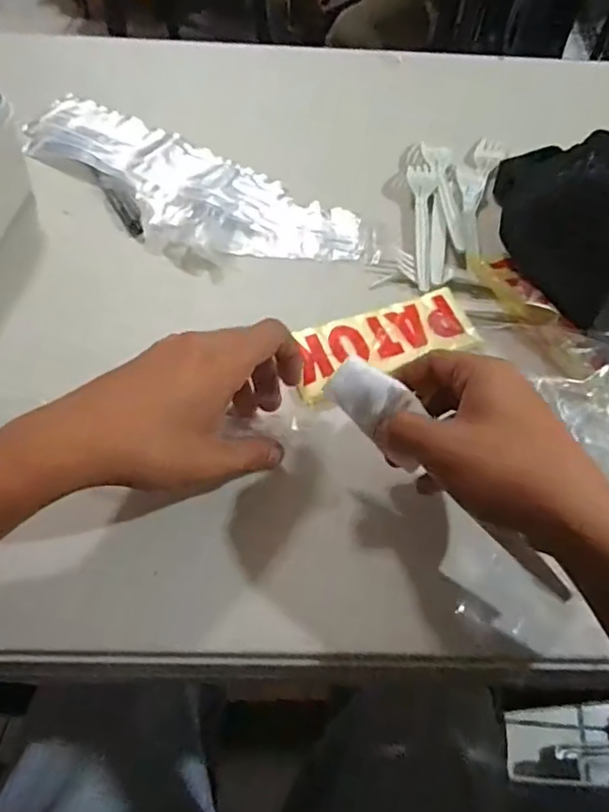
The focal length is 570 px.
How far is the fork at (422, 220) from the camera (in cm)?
45.5
